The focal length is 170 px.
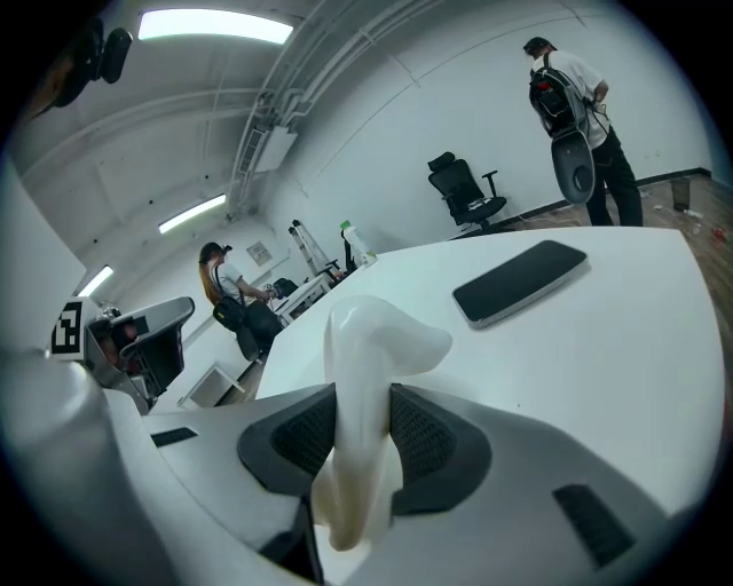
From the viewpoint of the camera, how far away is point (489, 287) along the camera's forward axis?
7.75 inches

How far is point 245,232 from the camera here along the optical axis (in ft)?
11.388

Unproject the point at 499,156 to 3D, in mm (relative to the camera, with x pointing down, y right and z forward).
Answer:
(-1617, 1530, 1368)

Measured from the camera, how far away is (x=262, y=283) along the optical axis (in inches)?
142.49

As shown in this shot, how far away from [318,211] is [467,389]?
11.682ft

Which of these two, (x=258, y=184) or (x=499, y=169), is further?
(x=258, y=184)

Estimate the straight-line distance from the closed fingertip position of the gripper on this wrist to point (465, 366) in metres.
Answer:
0.115

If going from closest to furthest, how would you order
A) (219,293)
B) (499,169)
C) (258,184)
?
(219,293) < (499,169) < (258,184)

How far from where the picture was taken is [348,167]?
2306 millimetres

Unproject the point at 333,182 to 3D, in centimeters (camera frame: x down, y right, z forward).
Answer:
(-190.7, -56.8, 257.0)

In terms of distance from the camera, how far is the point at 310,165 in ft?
8.272

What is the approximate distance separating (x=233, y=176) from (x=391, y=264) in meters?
3.287

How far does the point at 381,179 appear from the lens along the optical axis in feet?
7.303

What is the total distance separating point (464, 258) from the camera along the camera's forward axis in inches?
12.15

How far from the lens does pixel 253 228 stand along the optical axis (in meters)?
3.618

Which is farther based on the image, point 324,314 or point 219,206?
point 219,206

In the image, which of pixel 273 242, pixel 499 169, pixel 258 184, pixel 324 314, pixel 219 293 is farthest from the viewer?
pixel 273 242

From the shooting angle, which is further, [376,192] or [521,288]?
[376,192]

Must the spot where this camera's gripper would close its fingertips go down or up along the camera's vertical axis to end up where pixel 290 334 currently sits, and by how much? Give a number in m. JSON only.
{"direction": "down", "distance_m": 0.082}

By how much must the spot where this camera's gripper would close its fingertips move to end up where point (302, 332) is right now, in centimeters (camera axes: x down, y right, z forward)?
(5.8, -18.8, 38.9)

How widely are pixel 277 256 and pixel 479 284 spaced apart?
455.5 cm

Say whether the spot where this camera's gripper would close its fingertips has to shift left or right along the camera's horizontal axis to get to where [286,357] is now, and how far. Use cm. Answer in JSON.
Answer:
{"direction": "left", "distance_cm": 20.4}

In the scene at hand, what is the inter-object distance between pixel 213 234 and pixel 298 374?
14.726 ft

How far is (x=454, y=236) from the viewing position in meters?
2.281

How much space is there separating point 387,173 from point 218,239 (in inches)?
147.30

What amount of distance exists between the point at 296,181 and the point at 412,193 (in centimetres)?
227.7

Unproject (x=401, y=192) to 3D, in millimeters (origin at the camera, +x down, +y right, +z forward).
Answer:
(-1478, 484, 2237)
